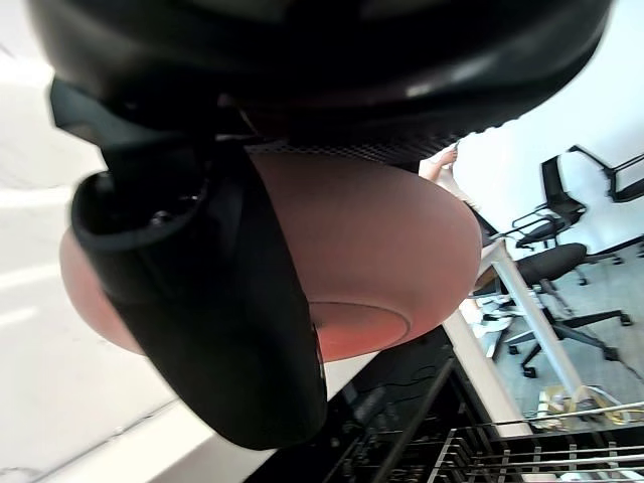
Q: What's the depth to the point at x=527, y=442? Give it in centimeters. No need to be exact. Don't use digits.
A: Forty-seven centimetres
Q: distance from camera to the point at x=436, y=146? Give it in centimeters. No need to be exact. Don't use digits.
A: Seven centimetres
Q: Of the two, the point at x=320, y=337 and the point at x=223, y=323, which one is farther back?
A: The point at x=320, y=337
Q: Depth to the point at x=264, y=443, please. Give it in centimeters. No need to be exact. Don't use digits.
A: Eight centimetres
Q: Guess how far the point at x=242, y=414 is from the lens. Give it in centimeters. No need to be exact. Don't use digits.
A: Seven centimetres
